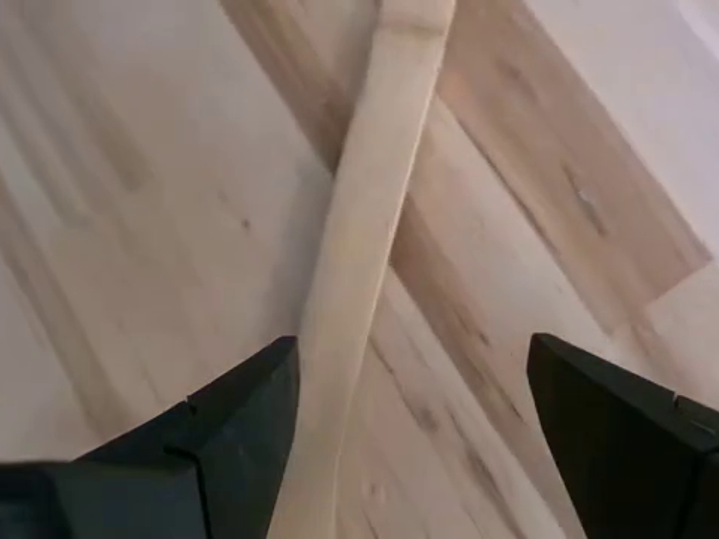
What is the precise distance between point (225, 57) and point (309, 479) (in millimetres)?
136

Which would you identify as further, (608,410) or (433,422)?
(433,422)

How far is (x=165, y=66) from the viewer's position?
6.38 inches

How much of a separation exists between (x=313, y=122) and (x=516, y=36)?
0.245 feet

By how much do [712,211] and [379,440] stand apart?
5.03 inches

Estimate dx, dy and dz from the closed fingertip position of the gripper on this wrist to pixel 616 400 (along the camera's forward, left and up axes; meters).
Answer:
(-0.036, -0.024, -0.002)

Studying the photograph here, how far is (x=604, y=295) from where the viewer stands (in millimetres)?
147

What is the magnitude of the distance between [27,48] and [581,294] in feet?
0.648

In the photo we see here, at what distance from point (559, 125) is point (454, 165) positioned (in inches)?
1.48

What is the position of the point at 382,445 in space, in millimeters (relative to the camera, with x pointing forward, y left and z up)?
(142, -7, -52)

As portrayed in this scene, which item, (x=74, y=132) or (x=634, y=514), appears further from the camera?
(x=74, y=132)

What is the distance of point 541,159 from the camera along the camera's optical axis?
0.507 feet

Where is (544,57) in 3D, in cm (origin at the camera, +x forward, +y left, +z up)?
(16.0, -6.2, 7.1)

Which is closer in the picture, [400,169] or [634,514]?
[634,514]

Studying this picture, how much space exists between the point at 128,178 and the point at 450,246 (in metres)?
0.104

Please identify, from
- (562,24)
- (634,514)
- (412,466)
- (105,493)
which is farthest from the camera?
(562,24)

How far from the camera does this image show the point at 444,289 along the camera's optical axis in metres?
0.149

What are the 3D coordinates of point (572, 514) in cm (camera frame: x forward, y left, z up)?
(13.8, -6.2, -7.1)

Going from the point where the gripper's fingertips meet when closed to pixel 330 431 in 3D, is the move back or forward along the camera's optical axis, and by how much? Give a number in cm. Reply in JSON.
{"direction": "forward", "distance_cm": 3.4}

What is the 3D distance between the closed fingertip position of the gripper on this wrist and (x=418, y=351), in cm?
3.8

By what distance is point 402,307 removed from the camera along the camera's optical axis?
0.148 meters

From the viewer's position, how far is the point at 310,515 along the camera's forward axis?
0.139 meters

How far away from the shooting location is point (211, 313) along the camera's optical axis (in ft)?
0.489

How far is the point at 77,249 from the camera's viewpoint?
0.502 feet

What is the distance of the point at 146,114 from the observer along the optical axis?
15.9 centimetres

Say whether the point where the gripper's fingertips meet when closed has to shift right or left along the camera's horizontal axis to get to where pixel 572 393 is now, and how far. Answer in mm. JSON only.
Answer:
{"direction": "right", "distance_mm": 23}

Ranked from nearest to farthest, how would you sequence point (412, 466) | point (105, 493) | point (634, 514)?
point (105, 493), point (634, 514), point (412, 466)
